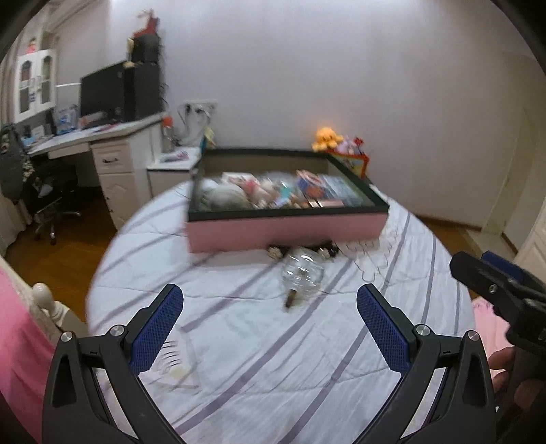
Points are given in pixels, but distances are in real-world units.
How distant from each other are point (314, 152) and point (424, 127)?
1560 mm

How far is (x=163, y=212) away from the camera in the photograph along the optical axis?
1.002ft

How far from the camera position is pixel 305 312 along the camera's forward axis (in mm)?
196

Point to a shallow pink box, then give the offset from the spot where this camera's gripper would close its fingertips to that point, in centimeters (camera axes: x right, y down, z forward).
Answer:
(286, 231), offset (2.3, -2.7, 12.6)

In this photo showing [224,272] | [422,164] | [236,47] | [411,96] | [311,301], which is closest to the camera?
[311,301]

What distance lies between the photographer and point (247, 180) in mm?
330

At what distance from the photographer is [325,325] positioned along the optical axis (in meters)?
0.18

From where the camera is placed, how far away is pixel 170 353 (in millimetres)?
143

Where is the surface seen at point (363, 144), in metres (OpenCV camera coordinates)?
(0.720, -0.606, 1.392)

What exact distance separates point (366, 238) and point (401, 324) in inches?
10.10

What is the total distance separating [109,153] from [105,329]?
116.0cm

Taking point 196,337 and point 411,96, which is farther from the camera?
point 411,96

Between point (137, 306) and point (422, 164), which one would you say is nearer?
point (137, 306)

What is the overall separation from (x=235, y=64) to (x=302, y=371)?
1.52 metres

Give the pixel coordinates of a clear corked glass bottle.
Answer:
[301,275]

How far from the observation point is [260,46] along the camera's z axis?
3.294 feet

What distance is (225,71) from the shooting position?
3.634 feet

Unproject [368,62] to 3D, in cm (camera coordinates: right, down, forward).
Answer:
(69.9, -112.8, 101.0)

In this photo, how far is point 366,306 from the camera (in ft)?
0.31
